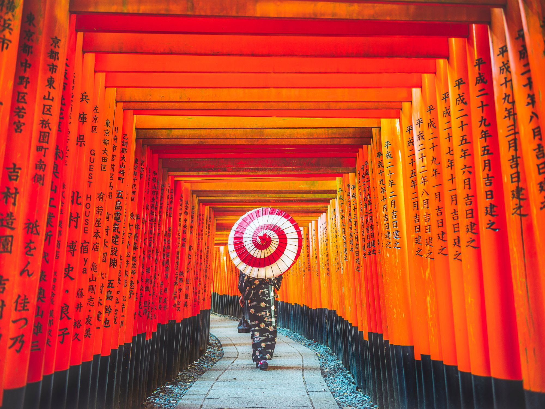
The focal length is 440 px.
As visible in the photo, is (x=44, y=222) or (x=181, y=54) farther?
(x=181, y=54)

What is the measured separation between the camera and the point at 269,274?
789cm

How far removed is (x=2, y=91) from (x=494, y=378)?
138 inches

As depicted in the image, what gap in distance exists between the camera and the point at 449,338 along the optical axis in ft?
12.2

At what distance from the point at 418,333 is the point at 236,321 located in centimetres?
1593

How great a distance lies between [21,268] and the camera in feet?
8.80

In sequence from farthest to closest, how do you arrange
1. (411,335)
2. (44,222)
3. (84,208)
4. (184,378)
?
(184,378)
(411,335)
(84,208)
(44,222)

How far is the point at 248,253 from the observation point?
7871 millimetres

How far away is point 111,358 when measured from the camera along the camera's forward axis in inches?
191

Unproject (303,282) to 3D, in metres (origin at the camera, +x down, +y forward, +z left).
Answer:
(2.45, 13.69, -0.98)

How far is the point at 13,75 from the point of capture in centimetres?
253

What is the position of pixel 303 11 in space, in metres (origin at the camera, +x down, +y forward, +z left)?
(-1.44, 3.27, -0.24)

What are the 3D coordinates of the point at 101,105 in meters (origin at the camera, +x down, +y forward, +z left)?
(-0.96, 4.29, 1.68)

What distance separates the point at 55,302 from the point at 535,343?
3265 millimetres

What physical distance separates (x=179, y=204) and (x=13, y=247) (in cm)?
570

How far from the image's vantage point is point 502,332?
2.91m

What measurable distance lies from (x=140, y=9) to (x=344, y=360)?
750cm

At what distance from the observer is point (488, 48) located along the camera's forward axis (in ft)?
10.6

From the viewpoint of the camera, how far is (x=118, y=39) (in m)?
3.86

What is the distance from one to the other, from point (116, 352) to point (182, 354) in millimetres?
3627

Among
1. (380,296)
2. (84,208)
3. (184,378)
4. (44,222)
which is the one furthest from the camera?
(184,378)

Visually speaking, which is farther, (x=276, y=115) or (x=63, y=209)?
(x=276, y=115)

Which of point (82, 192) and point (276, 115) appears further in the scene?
point (276, 115)
